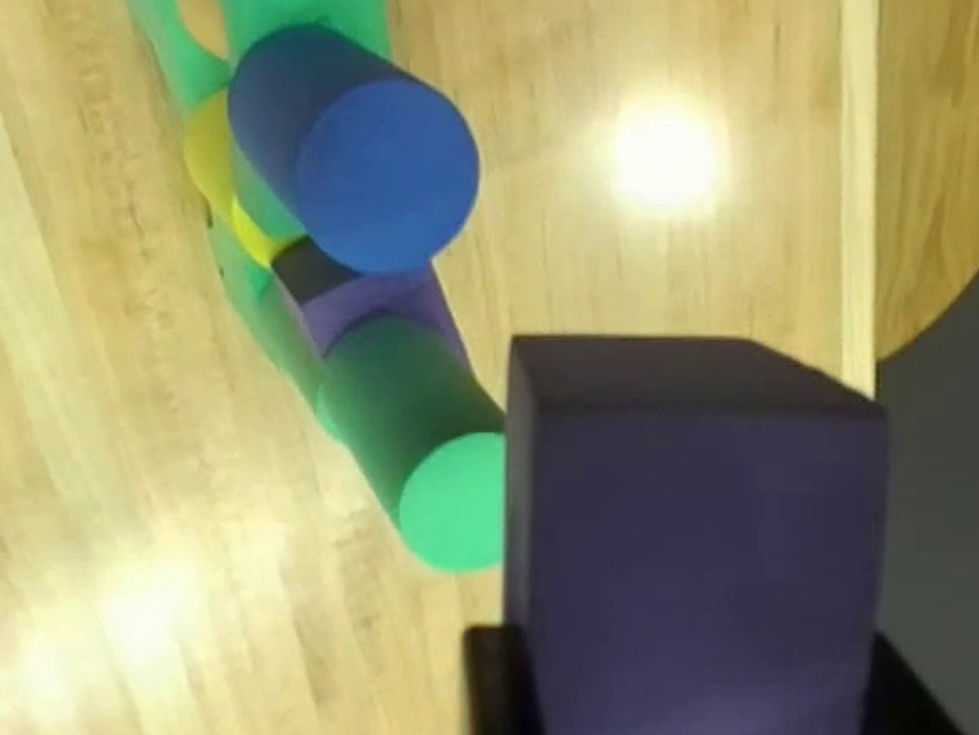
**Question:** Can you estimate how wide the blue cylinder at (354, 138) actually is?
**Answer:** about 3.4 centimetres

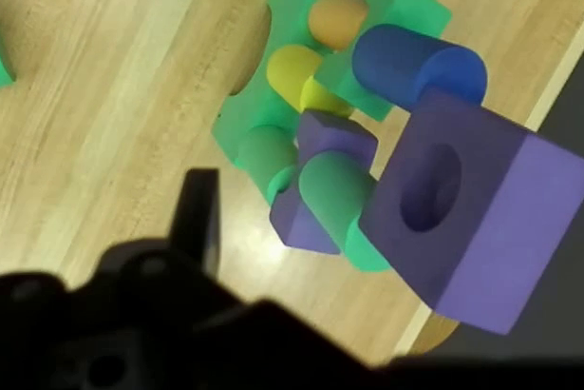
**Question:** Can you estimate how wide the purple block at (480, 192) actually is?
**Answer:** about 8.0 centimetres

